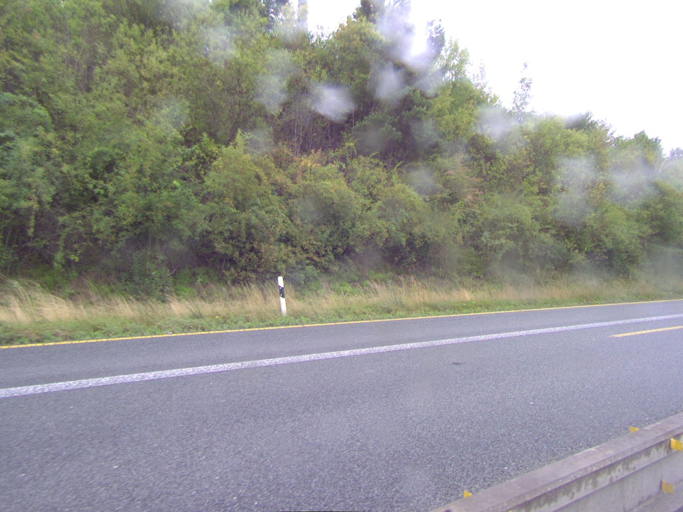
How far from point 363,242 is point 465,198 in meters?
6.21

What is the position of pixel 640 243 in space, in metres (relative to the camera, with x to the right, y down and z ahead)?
(19.57, -0.77, 28.42)

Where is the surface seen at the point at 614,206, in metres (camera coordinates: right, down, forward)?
(18.33, -3.20, 29.08)

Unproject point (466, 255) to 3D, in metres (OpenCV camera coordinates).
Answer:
(5.42, -0.01, 18.49)

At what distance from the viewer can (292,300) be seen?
10775 mm

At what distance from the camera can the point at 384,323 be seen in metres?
9.28

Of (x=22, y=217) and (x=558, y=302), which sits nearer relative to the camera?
(x=22, y=217)

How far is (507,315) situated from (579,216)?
1416 centimetres

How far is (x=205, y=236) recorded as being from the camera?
12.0 m

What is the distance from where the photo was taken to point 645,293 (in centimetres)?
1997

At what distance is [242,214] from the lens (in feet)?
40.2

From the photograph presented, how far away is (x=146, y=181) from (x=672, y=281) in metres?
28.4

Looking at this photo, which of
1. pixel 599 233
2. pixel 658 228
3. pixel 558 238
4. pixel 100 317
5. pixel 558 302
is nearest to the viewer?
pixel 100 317

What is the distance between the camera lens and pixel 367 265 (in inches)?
610

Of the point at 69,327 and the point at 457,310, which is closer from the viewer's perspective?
the point at 69,327

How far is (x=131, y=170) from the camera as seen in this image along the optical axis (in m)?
9.90

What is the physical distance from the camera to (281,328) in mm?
8423

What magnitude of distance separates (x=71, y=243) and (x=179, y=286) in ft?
8.98

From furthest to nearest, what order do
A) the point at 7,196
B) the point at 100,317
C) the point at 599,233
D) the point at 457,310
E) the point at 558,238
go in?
the point at 599,233 > the point at 558,238 > the point at 457,310 > the point at 7,196 > the point at 100,317

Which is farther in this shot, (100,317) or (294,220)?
(294,220)

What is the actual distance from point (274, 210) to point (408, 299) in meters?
5.02

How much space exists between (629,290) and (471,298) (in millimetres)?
10922

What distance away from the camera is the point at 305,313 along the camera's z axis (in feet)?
32.8
